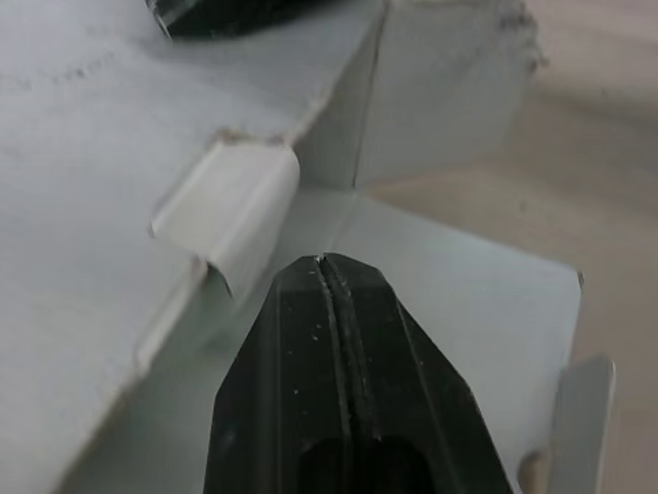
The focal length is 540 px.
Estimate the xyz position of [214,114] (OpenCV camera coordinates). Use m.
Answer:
(-0.024, -0.028, 0.110)

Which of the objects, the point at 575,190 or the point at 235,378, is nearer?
the point at 235,378

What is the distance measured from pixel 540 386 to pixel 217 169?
12.3 centimetres

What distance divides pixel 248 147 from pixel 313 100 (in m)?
0.021

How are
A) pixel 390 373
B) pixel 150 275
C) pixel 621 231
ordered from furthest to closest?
pixel 621 231 > pixel 150 275 > pixel 390 373

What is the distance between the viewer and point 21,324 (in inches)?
3.09

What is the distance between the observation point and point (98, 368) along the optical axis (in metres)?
0.076

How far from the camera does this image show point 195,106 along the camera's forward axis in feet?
0.365

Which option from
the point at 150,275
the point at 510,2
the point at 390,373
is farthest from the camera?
the point at 510,2

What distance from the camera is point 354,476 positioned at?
0.192 ft

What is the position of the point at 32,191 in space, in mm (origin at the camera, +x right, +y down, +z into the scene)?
(-54, -10, 94)

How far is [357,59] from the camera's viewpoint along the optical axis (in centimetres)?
15.2

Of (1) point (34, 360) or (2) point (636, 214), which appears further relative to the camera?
(2) point (636, 214)

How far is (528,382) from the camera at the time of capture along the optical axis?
0.552 ft

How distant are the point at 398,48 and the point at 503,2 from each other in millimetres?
36

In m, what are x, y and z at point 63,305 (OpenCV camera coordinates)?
(-0.041, 0.009, 0.081)

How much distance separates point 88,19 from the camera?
0.417 feet

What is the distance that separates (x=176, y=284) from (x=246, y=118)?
0.139 feet

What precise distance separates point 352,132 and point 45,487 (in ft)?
0.456

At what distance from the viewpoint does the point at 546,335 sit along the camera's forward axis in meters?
0.178

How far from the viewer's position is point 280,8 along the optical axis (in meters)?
0.124

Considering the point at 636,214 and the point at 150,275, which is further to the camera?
the point at 636,214

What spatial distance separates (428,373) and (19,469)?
54mm
